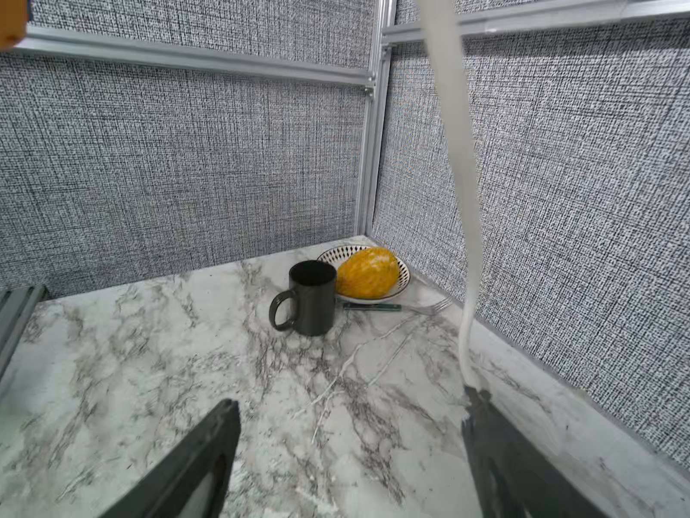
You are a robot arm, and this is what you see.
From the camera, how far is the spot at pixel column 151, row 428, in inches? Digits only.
14.2
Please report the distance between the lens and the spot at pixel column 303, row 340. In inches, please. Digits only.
19.5
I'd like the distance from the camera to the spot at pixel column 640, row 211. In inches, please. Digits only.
14.7
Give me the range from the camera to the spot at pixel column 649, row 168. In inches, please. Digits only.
14.1
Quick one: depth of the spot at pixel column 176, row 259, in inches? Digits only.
26.9
